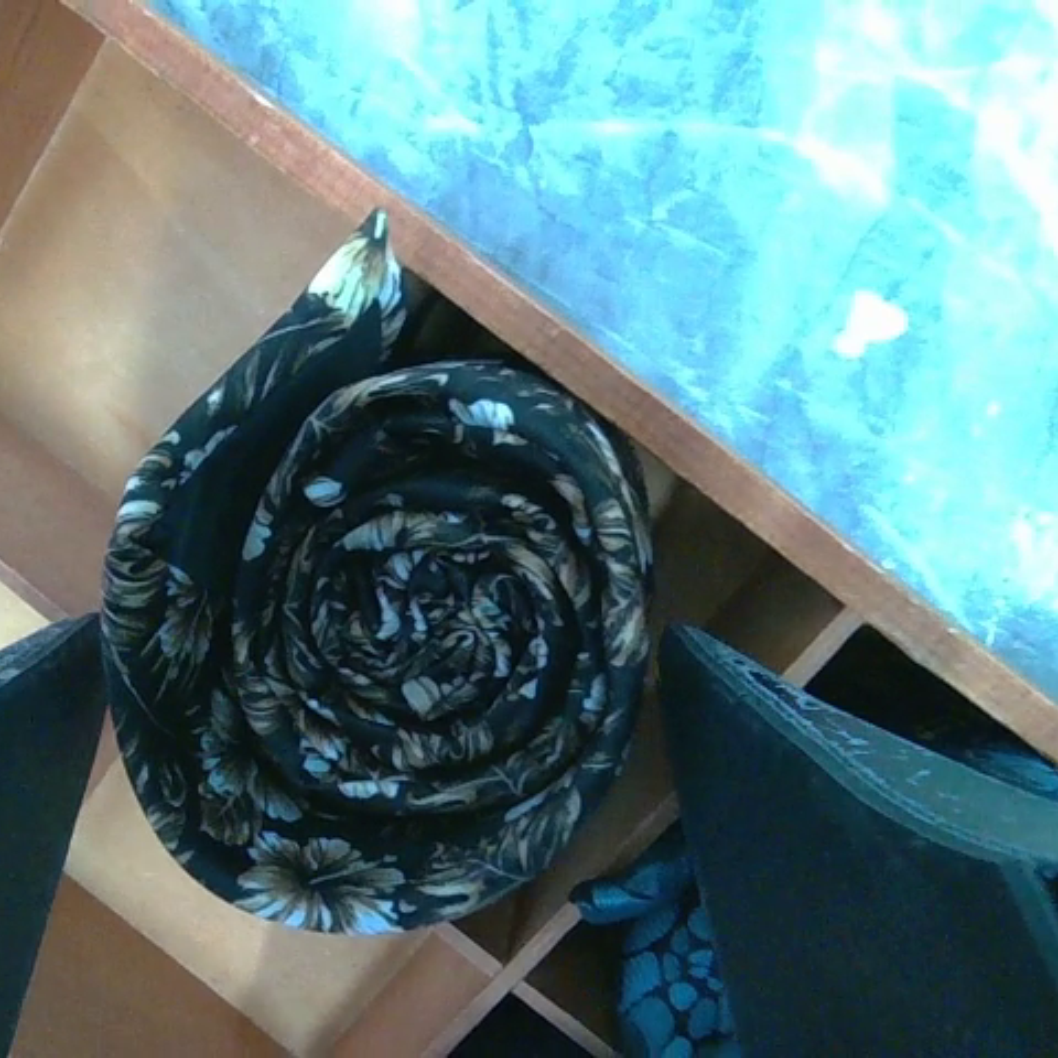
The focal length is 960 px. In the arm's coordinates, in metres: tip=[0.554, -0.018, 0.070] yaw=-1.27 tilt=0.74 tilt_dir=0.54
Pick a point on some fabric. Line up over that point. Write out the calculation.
Fabric: pixel (380, 552)
Going straight down, the gripper lands at: (382, 646)
Gap right in the image ≈ 0.005 m
Gap up in the image ≈ 0.018 m
Image right, in the arm's axes = (cos(yaw), sin(yaw)) = (cos(-1.27), sin(-1.27)) = (0.296, -0.955)
Image up, in the arm's axes = (-sin(yaw), cos(yaw)) = (0.955, 0.296)
Move = gap right * image right + gap up * image up = 0.005 * (0.296, -0.955) + 0.018 * (0.955, 0.296) = (0.019, 0.001) m
Goal = tip + move = (0.554, -0.018) + (0.019, 0.001) = (0.573, -0.017) m
Length of the move = sqrt(0.019^2 + 0.001^2) = 0.019 m
Lined up before the move (within 0.02 m)? 0.019 < 0.02, so yes
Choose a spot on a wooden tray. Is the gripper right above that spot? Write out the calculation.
Wooden tray: pixel (76, 210)
Going straight down, the gripper lands at: (382, 646)
Gap right in the image ≈ -0.077 m
Gap up in the image ≈ 0.074 m
Image right, in the arm's axes = (cos(yaw), sin(yaw)) = (cos(-1.27), sin(-1.27)) = (0.296, -0.955)
Image up, in the arm's axes = (-sin(yaw), cos(yaw)) = (0.955, 0.296)
Move = gap right * image right + gap up * image up = -0.077 * (0.296, -0.955) + 0.074 * (0.955, 0.296) = (0.048, 0.095) m
Goal = tip + move = (0.554, -0.018) + (0.048, 0.095) = (0.602, 0.077) m
Length of the move = sqrt(0.048^2 + 0.095^2) = 0.106 m
Lined up (within 0.02 m)? 0.106 >= 0.02, so no
